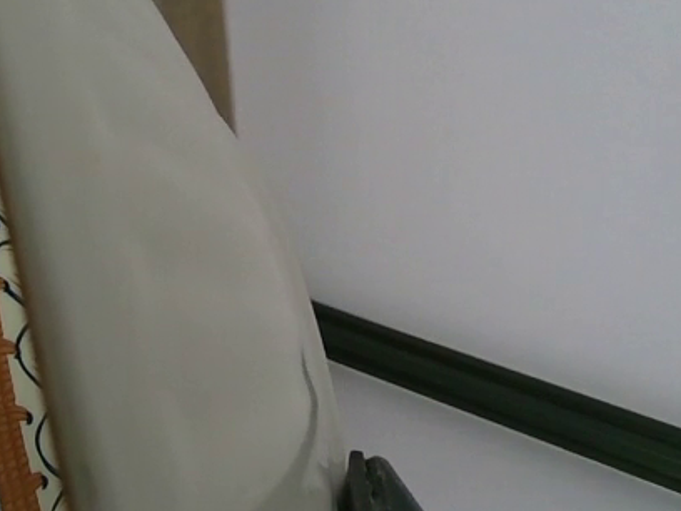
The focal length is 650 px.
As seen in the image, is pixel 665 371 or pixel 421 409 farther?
pixel 421 409

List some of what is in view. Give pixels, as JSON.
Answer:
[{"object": "orange-rimmed plate", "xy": [139, 274]}]

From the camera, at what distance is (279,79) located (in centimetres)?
43.5

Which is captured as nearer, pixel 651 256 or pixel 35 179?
pixel 35 179

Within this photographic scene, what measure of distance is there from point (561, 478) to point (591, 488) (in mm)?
18

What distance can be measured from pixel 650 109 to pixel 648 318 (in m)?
0.132

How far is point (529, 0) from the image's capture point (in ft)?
1.116

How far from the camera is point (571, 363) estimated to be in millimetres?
451

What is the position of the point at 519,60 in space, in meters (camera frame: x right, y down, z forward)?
(0.096, -0.105, 0.359)

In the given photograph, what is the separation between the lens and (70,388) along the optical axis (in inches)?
2.85

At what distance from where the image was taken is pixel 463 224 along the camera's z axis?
43.2 centimetres

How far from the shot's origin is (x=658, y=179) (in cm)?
36.0

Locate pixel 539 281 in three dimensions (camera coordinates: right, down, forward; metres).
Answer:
(0.127, 0.017, 0.428)

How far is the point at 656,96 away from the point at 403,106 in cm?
13.8

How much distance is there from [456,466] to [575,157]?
21.0 cm

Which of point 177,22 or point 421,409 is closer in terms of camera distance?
point 177,22

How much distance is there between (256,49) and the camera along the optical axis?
42.9 centimetres

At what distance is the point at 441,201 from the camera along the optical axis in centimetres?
42.9
